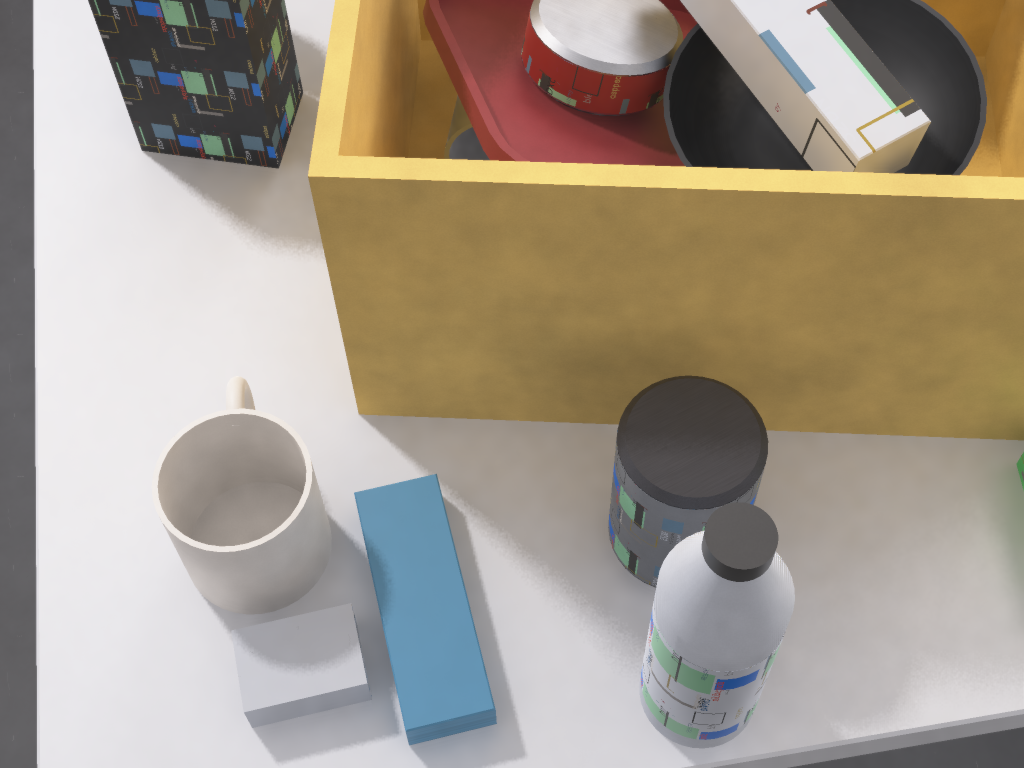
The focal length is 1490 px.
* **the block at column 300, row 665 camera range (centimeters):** 75.7
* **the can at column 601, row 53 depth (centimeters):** 78.3
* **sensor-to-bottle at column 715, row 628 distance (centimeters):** 63.4
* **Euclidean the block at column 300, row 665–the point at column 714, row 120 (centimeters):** 36.1
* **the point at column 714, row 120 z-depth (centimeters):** 80.2
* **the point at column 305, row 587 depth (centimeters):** 79.8
